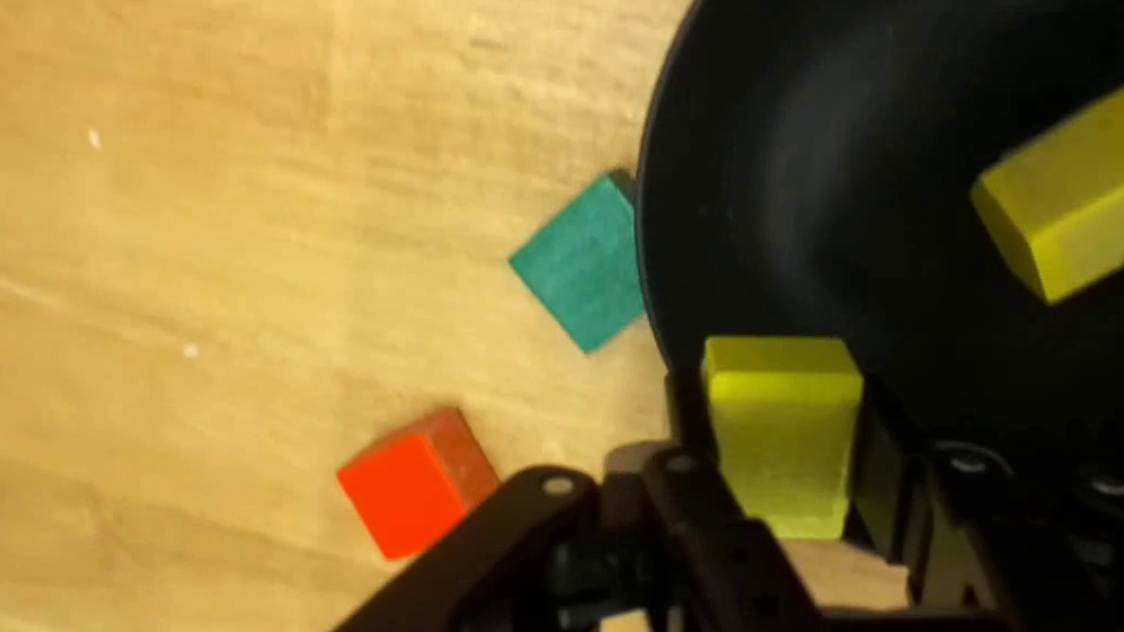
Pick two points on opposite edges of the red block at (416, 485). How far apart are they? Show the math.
True size ≈ 4.5 cm
Opposite edges: (361, 519), (480, 447)
Apparent size = √((480 - 361)² + (519 - 447)²) = 139 px
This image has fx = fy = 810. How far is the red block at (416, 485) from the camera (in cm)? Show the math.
Depth = focal length × true size / apparent size = 810 × 4.5 / 139 = 26.2 cm
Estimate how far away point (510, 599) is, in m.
0.098
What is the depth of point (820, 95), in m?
0.233
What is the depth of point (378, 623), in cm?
9.1
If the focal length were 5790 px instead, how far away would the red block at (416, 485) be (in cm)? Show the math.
Depth = focal length × true size / apparent size = 5790 × 4.5 / 139 = 187.4 cm
